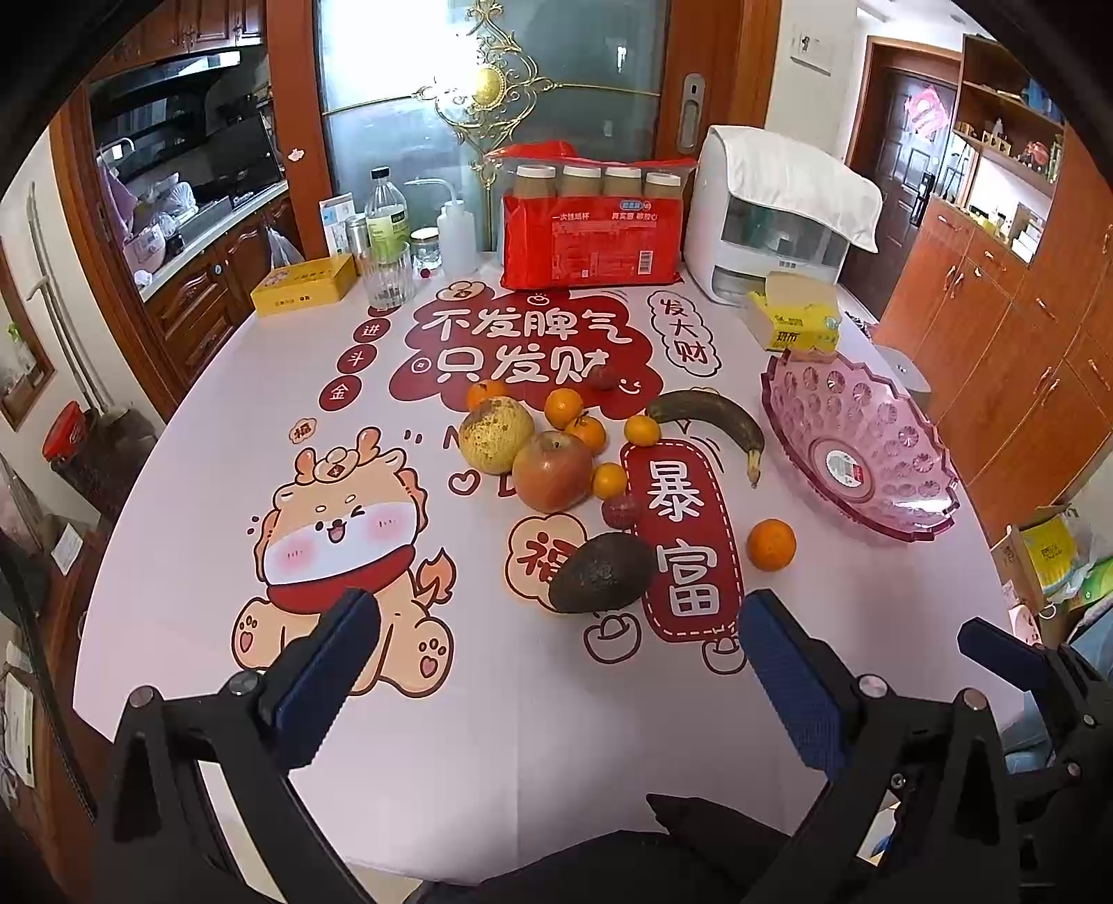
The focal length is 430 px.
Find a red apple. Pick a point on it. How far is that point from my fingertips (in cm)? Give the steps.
Where the fingertips would meet: at (553, 583), depth ≈ 13.1 cm
Red apple: at (554, 469), depth ≈ 34.2 cm
Forward = object depth - fingertip depth = 34.2 - 13.1 = 21.1 cm
Right of the fingertips ≈ 0.1 cm
Down from the fingertips ≈ -3.7 cm
Distance = √(forward² + right² + down²) = √(21.1² + 0.1² + (-3.7)²) = 21.4 cm
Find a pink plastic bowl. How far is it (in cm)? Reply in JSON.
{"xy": [863, 444], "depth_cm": 43.5}
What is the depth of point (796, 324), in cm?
51.8
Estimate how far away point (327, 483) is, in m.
0.39
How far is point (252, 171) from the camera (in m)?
1.24
